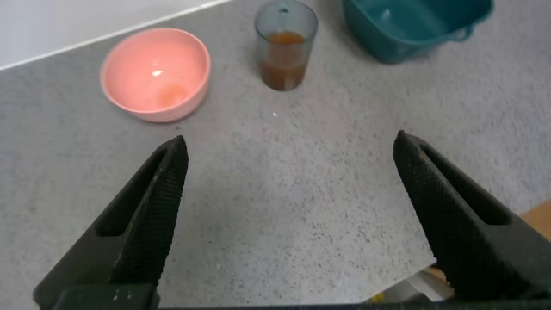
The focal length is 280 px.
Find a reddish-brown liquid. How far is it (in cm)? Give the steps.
Pixel: (284, 61)
Endpoints: (275, 88), (293, 32)
Span in the image = √((293 - 275)² + (88 - 32)²) = 59 px
Real span ≈ 8.5 cm
Depth = focal length × real span / span in the image = 280 × 8.5 / 59 = 40.3 cm
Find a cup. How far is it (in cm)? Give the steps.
Pixel: (286, 22)
Endpoints: (256, 45), (312, 45)
Span in the image = 312 - 256 = 56 px
Real span ≈ 7.4 cm
Depth = focal length × real span / span in the image = 280 × 7.4 / 56 = 37.0 cm
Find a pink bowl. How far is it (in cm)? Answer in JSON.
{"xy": [156, 69], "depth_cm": 43.1}
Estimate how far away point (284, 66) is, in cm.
39.1
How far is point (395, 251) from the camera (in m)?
0.355
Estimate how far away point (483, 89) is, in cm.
45.6
